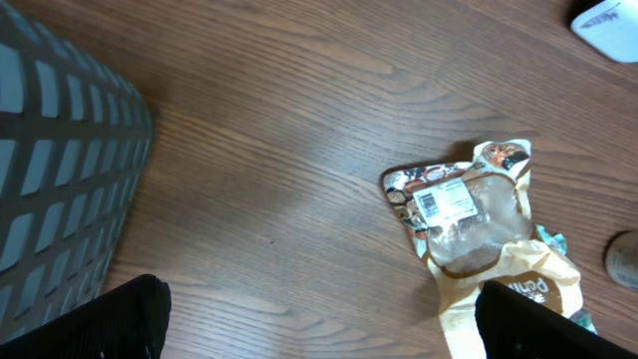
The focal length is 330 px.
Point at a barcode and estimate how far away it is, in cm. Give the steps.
Pixel: (429, 203)
Edges: (424, 194), (433, 217)
Size in the image = √((433 - 424)² + (217 - 194)²) = 25 px
Real size ≈ 2.4 cm
Depth = focal length · real size / size in the image = 330 · 2.4 / 25 = 31.7 cm
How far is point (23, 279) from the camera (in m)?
0.17
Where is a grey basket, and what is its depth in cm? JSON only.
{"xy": [76, 129], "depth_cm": 17.1}
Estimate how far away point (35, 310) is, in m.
0.19
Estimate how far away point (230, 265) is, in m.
0.35
